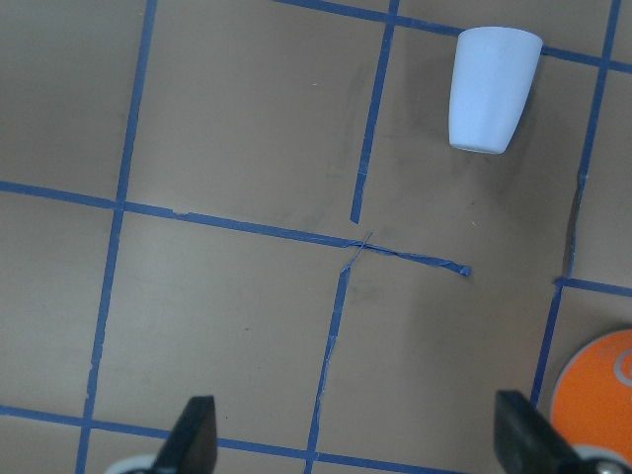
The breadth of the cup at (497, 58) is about 2.8 inches.
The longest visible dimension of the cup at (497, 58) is 4.5 inches.
